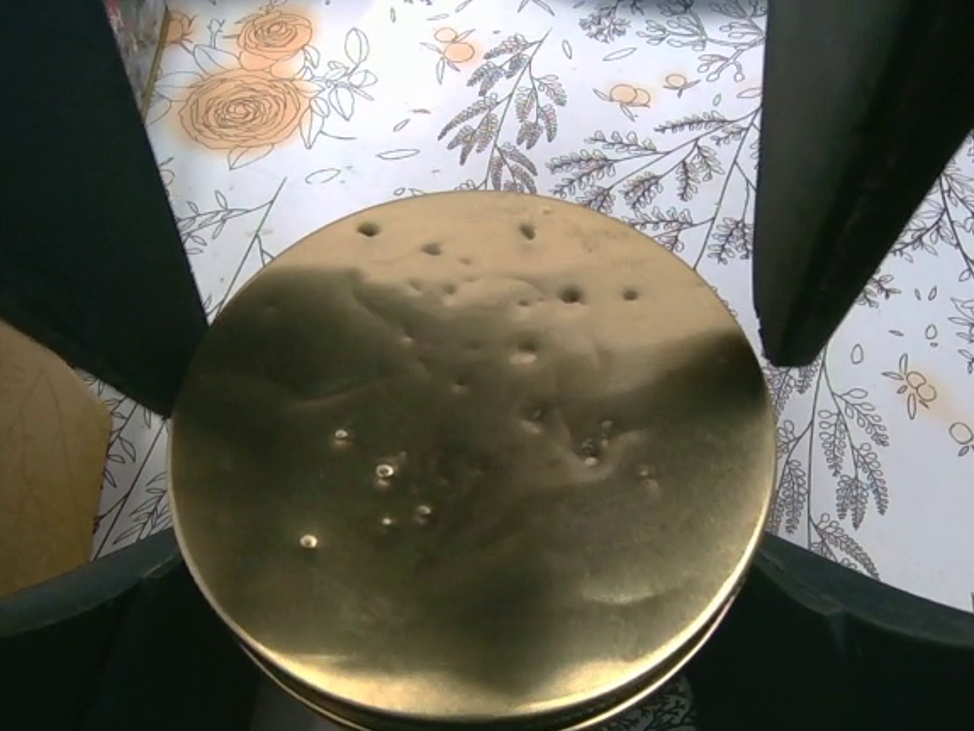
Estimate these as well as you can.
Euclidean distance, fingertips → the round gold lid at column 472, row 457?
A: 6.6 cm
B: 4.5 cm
A: 6.6 cm
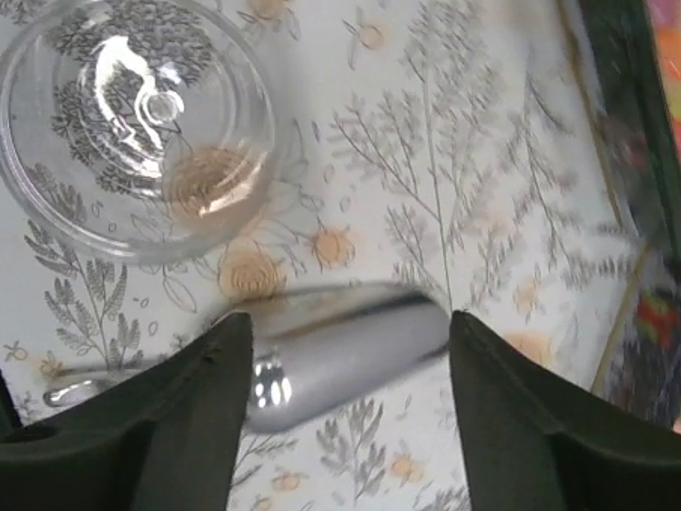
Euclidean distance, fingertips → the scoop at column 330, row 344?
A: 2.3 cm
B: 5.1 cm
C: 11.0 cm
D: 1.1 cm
C: 11.0 cm
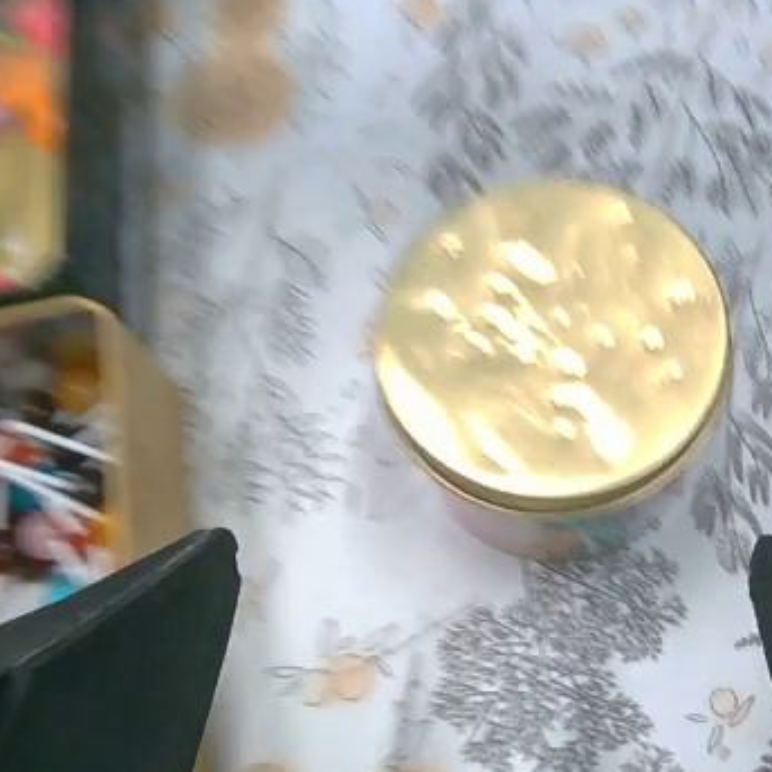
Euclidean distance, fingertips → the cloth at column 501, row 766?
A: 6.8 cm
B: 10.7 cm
B: 10.7 cm
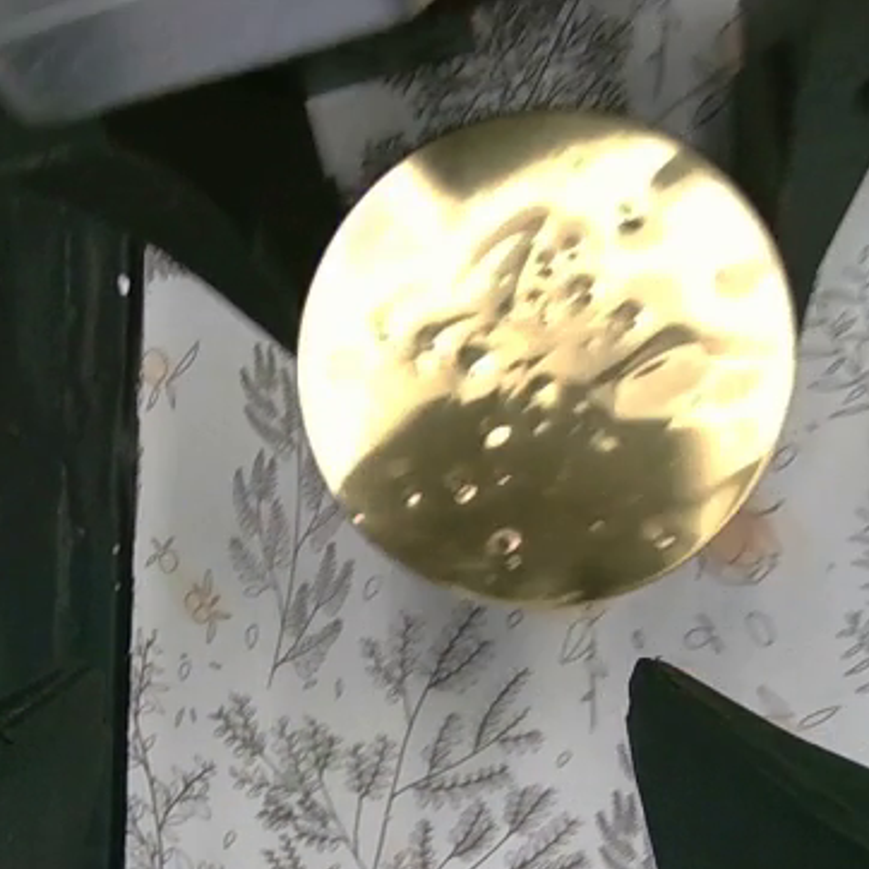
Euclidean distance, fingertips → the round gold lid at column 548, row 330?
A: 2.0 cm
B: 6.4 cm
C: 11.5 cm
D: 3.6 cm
B: 6.4 cm
